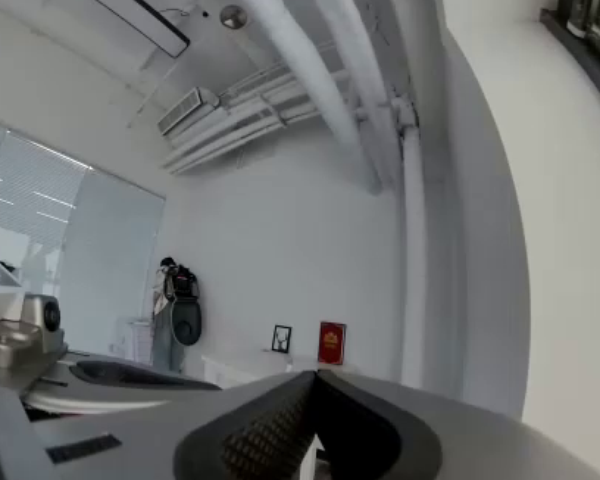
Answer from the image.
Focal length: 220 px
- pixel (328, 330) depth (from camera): 142 cm.
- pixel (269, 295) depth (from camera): 183 cm.
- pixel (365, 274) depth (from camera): 144 cm.
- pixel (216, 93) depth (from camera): 238 cm.
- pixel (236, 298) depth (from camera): 205 cm.
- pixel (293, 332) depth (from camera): 160 cm.
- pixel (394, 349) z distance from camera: 117 cm.
